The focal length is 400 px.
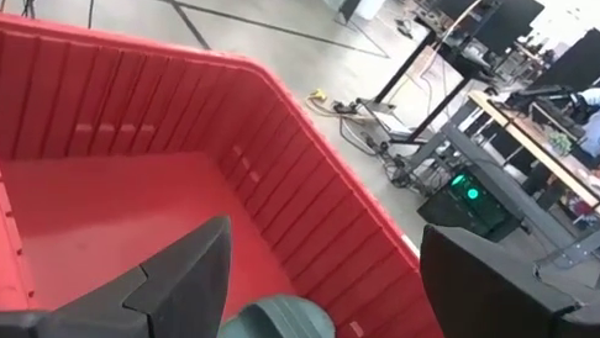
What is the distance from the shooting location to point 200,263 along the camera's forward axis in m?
0.077

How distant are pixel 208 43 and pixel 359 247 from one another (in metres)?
2.757

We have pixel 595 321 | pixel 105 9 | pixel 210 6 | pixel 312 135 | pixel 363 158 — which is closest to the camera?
pixel 595 321

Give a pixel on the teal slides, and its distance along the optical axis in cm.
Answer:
(277, 334), 48.9 cm

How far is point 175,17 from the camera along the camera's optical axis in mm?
3029

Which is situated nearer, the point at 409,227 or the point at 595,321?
the point at 595,321

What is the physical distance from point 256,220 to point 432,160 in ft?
9.454

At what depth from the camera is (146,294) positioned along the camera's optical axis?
0.063 m

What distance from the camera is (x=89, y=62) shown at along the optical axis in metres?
0.471

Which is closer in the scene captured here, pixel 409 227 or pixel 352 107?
pixel 409 227

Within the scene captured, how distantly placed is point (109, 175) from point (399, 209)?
2463mm

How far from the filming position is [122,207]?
0.562 metres

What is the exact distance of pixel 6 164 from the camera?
506 millimetres

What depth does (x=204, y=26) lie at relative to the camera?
3162mm

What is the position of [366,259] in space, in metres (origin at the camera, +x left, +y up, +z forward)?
(-0.089, -0.123, 0.550)

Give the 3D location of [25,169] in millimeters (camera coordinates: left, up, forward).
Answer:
(365, -1, 516)

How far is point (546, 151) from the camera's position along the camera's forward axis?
2574mm

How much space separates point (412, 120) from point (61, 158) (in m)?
3.539
